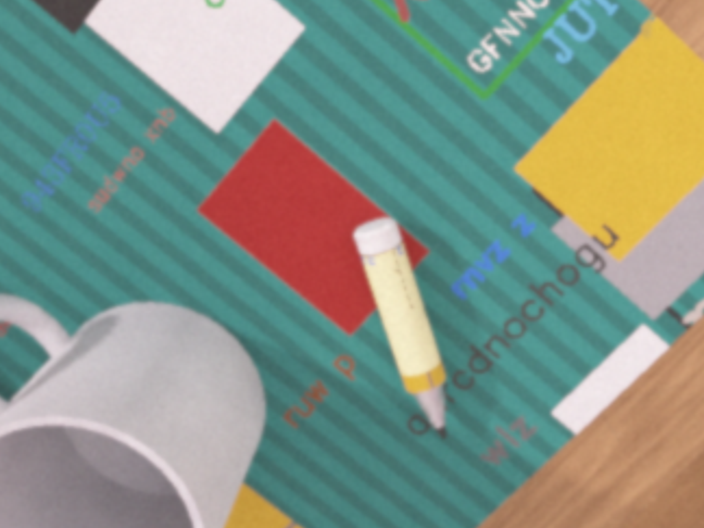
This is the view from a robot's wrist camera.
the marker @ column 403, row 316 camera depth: 40.5 cm
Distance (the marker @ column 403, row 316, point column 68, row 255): 13.9 cm
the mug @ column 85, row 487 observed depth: 44.4 cm
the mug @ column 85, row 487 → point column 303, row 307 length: 11.9 cm
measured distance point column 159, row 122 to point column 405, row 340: 12.7 cm
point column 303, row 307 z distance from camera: 42.7 cm
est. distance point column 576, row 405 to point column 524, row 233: 7.8 cm
